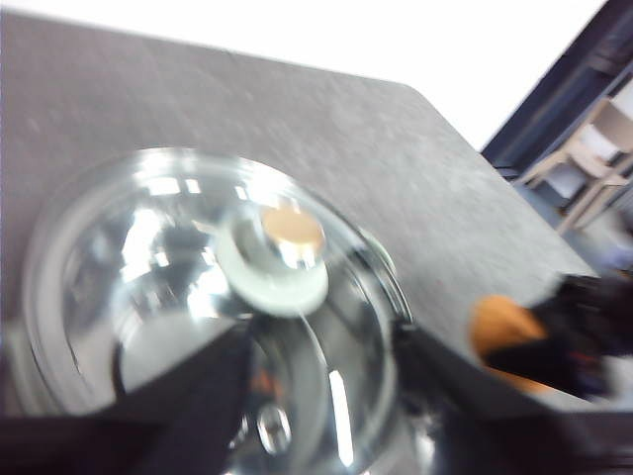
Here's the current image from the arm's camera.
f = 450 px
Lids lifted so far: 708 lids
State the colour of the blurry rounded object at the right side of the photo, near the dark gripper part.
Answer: It is orange.
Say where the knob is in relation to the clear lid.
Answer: The knob is on top of the clear lid.
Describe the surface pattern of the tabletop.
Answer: Mottled, stone-like
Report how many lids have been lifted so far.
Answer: 708 lids
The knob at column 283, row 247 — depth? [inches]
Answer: 9.4 inches
